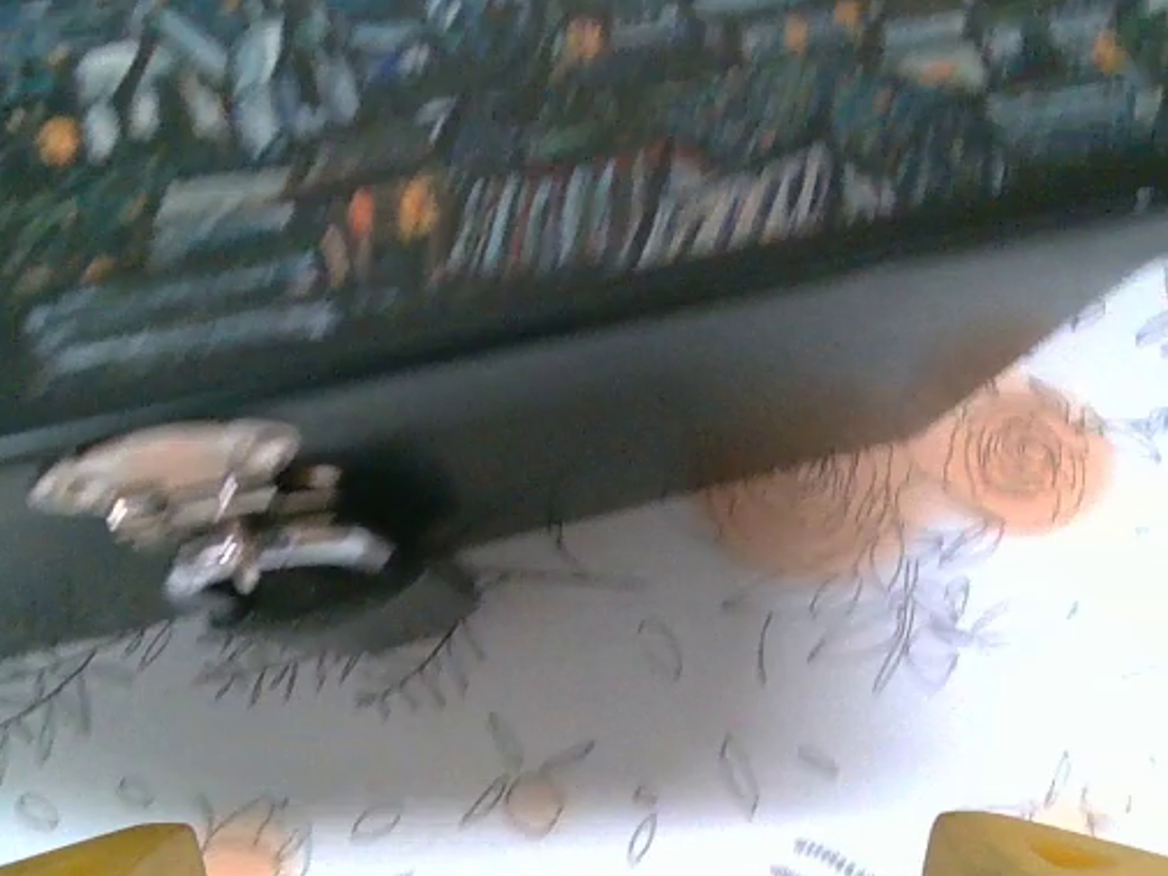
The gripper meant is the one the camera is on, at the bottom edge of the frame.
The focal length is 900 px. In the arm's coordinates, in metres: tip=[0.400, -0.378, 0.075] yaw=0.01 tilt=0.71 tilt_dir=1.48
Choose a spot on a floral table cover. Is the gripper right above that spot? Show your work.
Floral table cover: at (597, 833)
Spot straight below the gripper: (531, 823)
Gap right in the image ≈ 0.011 m
Gap up in the image ≈ -0.001 m
Image right, in the arm's axes = (cos(yaw), sin(yaw)) = (cos(0.01), sin(0.01)) = (1.000, 0.010)
Image up, in the arm's axes = (-sin(yaw), cos(yaw)) = (-0.010, 1.000)
Move = gap right × image right + gap up × image up = 0.011 × (1.000, 0.010) + (-0.001) × (-0.010, 1.000) = (0.011, -0.001) m
Goal = tip + move = (0.400, -0.378) + (0.011, -0.001) = (0.411, -0.379) m
Length of the move = √(0.011² + (-0.001)²) = 0.011 m
Lined up (within 0.02 m)? 0.011 < 0.02, so yes
